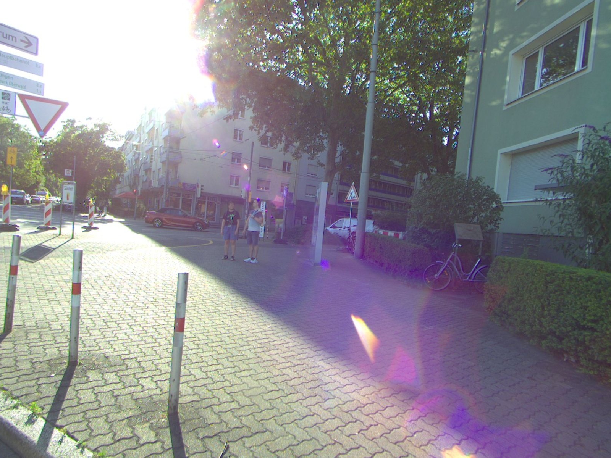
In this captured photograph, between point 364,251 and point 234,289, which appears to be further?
point 364,251

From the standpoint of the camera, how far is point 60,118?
23.0ft

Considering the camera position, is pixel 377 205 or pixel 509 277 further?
pixel 377 205

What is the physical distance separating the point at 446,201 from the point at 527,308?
459 centimetres

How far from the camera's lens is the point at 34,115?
22.1 feet

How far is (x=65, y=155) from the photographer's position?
3808 cm

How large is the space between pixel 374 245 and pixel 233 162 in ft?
119

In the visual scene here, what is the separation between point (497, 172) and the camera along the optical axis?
12127mm

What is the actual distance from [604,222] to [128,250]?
10768 millimetres

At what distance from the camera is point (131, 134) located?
71.4 m

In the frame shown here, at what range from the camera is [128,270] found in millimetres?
7668

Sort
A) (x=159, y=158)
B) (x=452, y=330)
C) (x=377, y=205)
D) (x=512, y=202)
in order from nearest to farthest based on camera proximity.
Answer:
(x=452, y=330) → (x=512, y=202) → (x=159, y=158) → (x=377, y=205)

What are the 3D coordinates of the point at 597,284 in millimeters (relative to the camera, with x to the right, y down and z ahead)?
(3022, 556, 4084)

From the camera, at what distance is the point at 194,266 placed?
29.3ft

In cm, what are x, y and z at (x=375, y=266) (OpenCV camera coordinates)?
(226, 118, 1231)

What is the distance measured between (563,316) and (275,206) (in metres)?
45.6

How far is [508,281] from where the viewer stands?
558cm

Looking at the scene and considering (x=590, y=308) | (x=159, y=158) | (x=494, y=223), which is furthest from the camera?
(x=159, y=158)

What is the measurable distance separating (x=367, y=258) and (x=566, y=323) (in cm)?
927

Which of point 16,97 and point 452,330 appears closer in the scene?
point 452,330

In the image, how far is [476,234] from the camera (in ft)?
30.1

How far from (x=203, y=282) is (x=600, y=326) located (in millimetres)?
5965

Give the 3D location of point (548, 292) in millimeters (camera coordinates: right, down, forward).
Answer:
(2942, 752, 4731)
